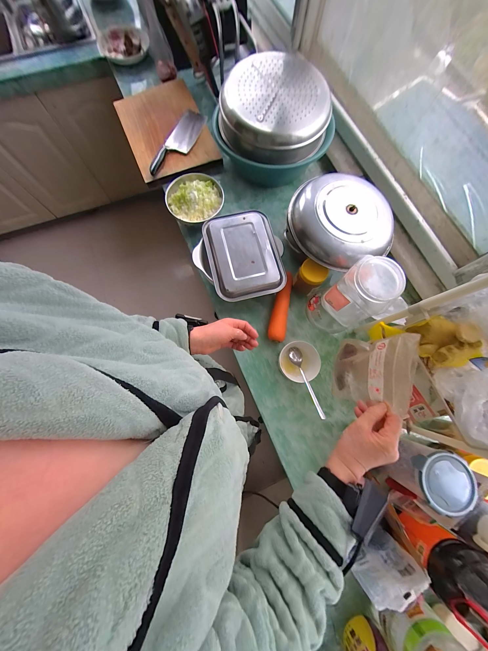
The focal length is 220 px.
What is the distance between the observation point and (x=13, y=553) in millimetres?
109

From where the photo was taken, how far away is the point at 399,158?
64.4 cm

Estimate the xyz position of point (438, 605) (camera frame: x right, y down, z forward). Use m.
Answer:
(0.426, 0.614, 0.478)

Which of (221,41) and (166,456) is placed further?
(221,41)

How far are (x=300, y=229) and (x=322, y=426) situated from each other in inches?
20.79

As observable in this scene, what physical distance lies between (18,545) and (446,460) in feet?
1.907

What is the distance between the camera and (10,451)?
125 mm

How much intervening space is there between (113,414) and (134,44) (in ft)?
4.722

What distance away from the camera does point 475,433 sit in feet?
1.144

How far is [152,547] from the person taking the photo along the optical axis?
112mm

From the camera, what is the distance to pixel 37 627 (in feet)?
0.279

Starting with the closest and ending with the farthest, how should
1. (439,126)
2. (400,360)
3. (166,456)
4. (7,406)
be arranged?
(7,406), (166,456), (400,360), (439,126)

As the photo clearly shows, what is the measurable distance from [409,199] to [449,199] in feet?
0.326

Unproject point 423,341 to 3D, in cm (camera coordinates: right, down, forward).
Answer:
(34.2, 3.1, 41.5)

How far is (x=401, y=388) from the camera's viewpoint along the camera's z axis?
350 mm

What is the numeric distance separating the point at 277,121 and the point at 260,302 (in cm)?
49.8

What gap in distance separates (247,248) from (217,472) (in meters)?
0.531

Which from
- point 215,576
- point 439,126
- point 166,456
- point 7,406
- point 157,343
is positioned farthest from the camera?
point 439,126

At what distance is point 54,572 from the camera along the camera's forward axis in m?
0.096

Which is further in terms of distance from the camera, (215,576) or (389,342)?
(389,342)

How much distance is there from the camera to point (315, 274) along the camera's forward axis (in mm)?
568

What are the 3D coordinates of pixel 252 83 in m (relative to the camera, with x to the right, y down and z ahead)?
(0.025, -0.683, 0.616)

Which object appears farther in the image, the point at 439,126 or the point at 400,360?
the point at 439,126
